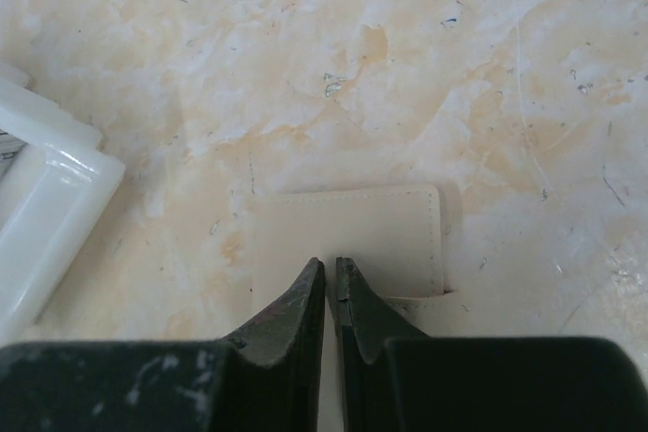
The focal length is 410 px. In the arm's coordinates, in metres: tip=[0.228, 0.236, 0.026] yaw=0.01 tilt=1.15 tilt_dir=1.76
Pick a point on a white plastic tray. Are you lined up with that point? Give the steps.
White plastic tray: pixel (55, 188)
Going straight down, the gripper lands at: (350, 270)
Gap right in the image ≈ -0.124 m
Gap up in the image ≈ 0.035 m
Image right, in the arm's axes = (cos(yaw), sin(yaw)) = (cos(0.01), sin(0.01)) = (1.000, 0.010)
Image up, in the arm's axes = (-sin(yaw), cos(yaw)) = (-0.010, 1.000)
Move = gap right × image right + gap up × image up = -0.124 × (1.000, 0.010) + 0.035 × (-0.010, 1.000) = (-0.124, 0.034) m
New position = tip + move = (0.228, 0.236) + (-0.124, 0.034) = (0.104, 0.270) m
Distance to move = √((-0.124)² + 0.034²) = 0.129 m
Lined up (within 0.02 m)? 0.129 ≥ 0.02, so no
